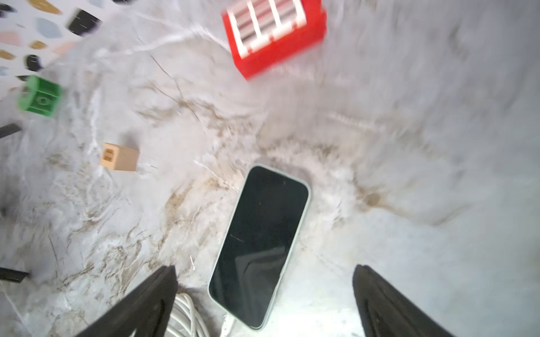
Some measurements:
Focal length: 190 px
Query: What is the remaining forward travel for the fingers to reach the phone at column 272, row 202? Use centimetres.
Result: Roughly 9.9 centimeters ahead of the tips.
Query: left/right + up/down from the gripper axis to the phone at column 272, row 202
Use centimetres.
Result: Move the gripper 0.5 centimeters to the right and 3.2 centimeters down.
